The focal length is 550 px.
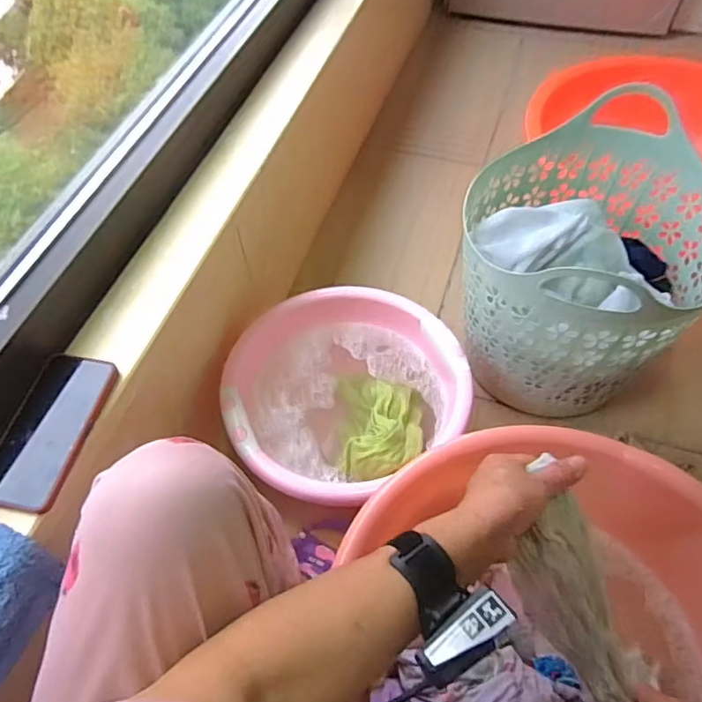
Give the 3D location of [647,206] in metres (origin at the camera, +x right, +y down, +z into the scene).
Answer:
(0.448, -0.212, 0.865)

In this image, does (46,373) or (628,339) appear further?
(628,339)

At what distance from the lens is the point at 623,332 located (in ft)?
2.154

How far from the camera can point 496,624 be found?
35.1cm

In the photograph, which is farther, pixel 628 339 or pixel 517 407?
pixel 517 407

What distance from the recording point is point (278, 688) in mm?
310

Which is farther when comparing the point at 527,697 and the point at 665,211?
the point at 665,211

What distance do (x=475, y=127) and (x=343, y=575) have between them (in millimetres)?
1199

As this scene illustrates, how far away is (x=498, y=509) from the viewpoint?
402 mm

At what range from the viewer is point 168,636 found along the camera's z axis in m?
0.328

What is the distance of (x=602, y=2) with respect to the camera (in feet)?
5.094

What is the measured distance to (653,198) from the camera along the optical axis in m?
0.856

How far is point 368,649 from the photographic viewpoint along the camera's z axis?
337mm

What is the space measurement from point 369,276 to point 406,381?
30.4 centimetres

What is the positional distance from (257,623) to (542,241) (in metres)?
0.621

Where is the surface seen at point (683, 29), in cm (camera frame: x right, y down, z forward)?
(89.0, -85.2, 157.7)

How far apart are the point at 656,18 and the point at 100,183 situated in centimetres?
159.9

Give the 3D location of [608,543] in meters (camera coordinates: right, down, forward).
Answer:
(0.339, 0.257, 0.717)

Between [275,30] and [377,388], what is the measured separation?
0.609 m

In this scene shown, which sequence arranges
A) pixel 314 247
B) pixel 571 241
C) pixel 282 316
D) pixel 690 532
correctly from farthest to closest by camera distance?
1. pixel 314 247
2. pixel 282 316
3. pixel 571 241
4. pixel 690 532

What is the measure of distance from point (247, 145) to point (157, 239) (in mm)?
211

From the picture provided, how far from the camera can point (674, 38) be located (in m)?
1.598

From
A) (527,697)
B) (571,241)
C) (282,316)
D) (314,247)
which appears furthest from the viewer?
(314,247)
